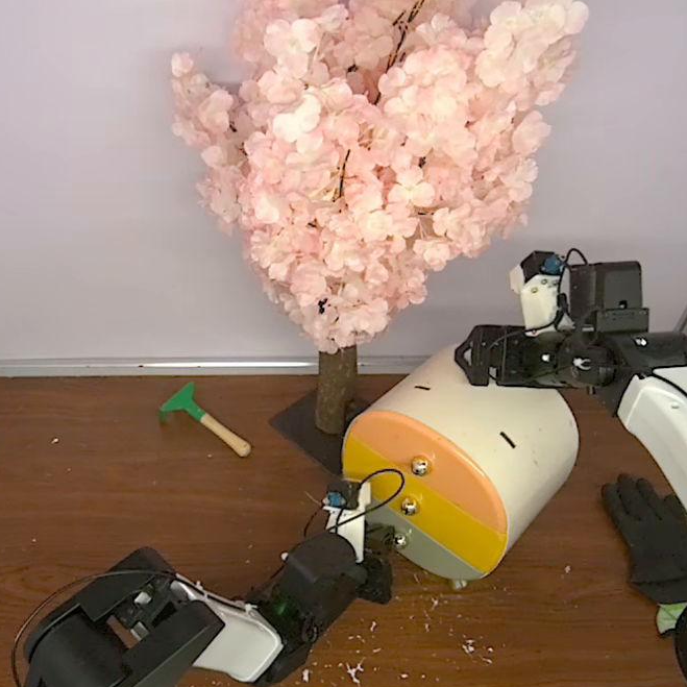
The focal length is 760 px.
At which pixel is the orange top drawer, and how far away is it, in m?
(433, 456), 0.839 m
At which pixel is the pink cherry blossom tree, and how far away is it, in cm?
(379, 97), 66.8 cm
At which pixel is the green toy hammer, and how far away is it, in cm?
(187, 397), 115.3 cm
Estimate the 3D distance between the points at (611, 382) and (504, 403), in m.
0.223
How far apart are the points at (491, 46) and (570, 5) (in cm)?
6.6
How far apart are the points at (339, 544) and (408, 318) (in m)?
0.298
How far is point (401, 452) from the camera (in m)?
0.855
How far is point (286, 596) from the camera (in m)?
0.768
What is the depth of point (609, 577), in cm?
99.5
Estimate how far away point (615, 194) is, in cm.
102.4
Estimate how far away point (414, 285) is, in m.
0.880
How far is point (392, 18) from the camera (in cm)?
74.7
